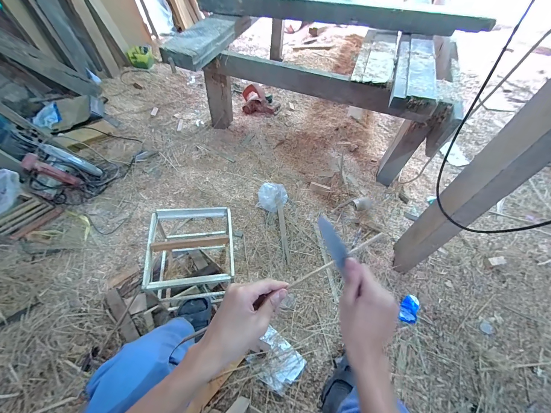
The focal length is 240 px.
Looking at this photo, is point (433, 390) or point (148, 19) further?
point (148, 19)

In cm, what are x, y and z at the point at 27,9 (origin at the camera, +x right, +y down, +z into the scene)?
(-124.5, -99.2, 119.6)

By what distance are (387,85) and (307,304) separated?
32.76 inches

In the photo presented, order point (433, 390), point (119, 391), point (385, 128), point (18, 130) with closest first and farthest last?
point (119, 391) → point (433, 390) → point (18, 130) → point (385, 128)

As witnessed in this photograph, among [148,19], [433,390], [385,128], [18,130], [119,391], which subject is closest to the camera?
[119,391]

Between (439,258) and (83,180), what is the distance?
159.2cm

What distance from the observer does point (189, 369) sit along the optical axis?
282 mm

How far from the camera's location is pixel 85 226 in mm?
1015

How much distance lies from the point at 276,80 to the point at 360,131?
62.7 centimetres

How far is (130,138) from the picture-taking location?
4.348 feet

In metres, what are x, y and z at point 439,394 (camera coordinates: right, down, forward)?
(0.537, 0.618, 0.782)

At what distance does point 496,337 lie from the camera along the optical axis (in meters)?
0.884

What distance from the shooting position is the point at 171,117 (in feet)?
4.733

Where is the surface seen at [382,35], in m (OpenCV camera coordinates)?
(0.458, -0.728, 1.015)

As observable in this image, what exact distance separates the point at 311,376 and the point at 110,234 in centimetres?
95.1

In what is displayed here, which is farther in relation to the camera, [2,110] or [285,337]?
[2,110]

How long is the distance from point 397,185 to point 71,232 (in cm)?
153.0

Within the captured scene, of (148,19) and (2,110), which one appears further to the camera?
(148,19)

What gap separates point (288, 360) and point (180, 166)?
1010mm

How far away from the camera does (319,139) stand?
129.0 cm

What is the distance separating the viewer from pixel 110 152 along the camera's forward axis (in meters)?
1.255

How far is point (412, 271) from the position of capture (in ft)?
3.205

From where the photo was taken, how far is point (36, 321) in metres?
0.800
